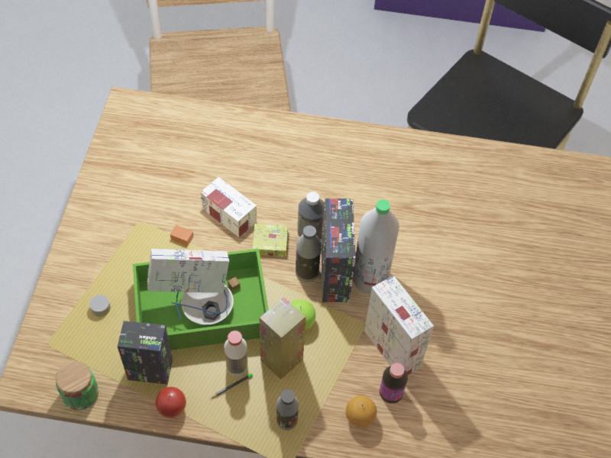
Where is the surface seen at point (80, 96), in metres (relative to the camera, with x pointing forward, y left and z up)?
(3.477, 0.867, 0.511)

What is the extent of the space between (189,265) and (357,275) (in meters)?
0.403

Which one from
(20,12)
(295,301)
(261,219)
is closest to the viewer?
(295,301)

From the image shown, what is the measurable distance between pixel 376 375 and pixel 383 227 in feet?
1.151

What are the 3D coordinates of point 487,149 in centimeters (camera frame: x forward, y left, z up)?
(245.1, -49.5, 21.5)

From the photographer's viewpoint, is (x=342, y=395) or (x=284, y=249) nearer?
(x=342, y=395)

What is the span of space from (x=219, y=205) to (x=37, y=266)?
1.084 metres

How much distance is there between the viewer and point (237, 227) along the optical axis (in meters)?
2.237

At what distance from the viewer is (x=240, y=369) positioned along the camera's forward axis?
2.026 m

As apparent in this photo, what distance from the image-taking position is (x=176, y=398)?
1959 mm

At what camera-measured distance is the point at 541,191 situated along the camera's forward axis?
7.798 feet

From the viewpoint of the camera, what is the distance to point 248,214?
2231 millimetres

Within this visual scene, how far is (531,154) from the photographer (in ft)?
8.027

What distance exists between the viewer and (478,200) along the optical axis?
7.728 ft

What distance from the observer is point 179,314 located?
205.3cm

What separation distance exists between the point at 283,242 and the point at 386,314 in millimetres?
385

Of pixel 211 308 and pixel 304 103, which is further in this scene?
pixel 304 103
